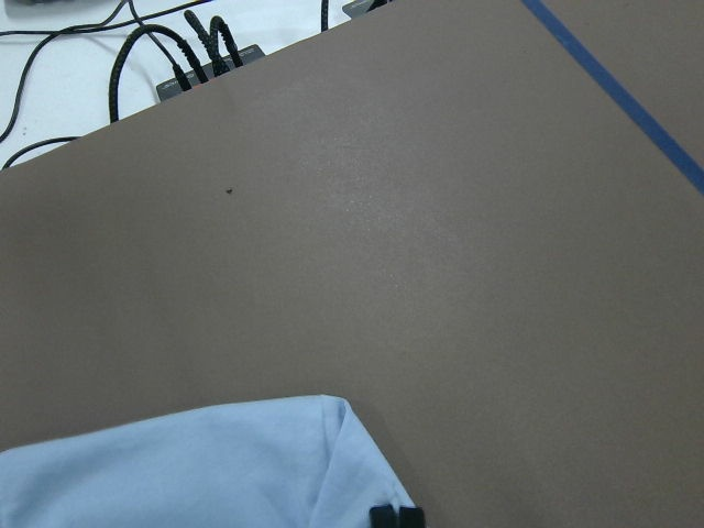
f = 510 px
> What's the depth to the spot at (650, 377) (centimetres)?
~22.1 cm
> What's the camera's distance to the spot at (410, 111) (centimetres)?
~29.1 cm
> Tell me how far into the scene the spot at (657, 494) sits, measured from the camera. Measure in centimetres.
~20.2 cm
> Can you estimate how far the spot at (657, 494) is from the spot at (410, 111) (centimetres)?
~21.8 cm
